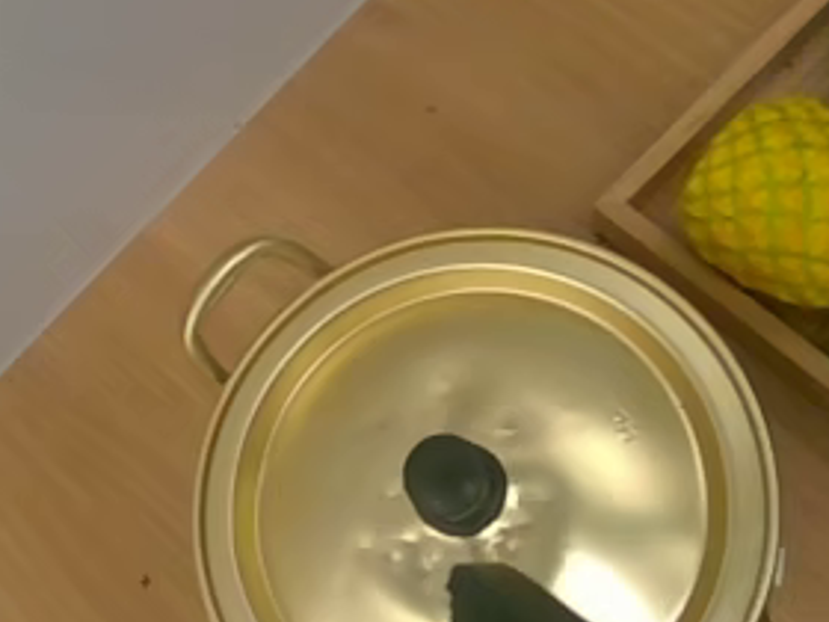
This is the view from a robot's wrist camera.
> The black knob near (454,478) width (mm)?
31 millimeters
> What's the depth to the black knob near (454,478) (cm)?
31.7 centimeters
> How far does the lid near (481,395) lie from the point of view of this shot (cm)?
34.9 centimeters
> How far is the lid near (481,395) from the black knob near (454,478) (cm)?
4.1 centimeters
